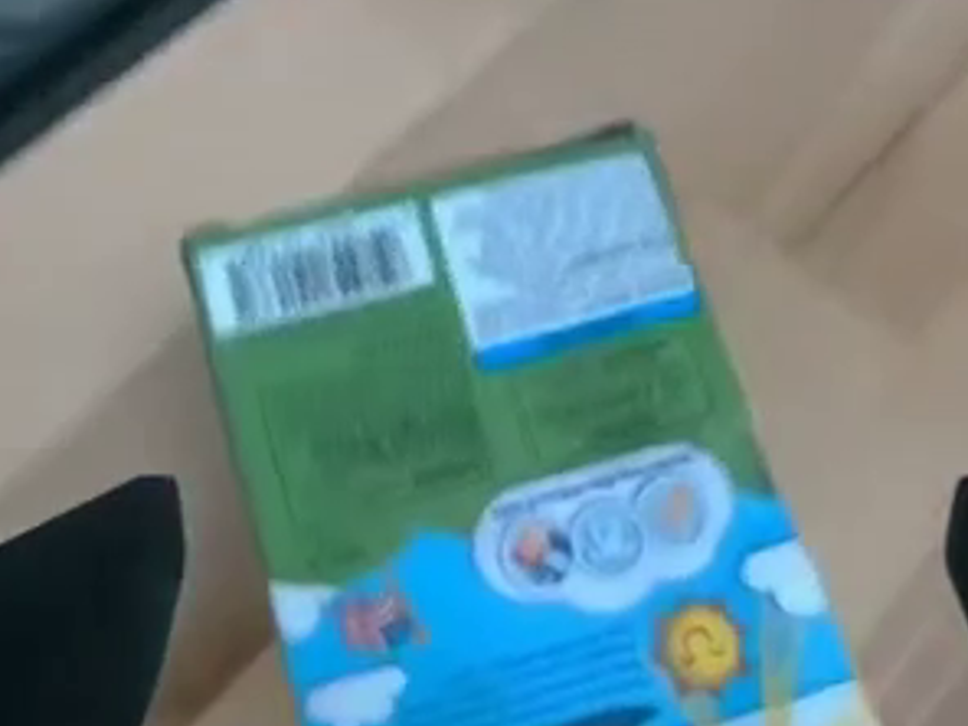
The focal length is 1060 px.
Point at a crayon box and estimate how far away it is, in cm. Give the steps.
Position in the image: (508, 511)
Edge pixels: (280, 642), (788, 519)
Apparent span = sqrt((788 - 280)**2 + (642 - 519)**2) = 523 px
True span ~ 7.0 cm
Depth = focal length * true span / apparent span = 1060 * 7.0 / 523 = 14.2 cm
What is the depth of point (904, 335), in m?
0.191
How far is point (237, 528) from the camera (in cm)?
16.8
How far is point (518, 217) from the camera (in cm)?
15.9
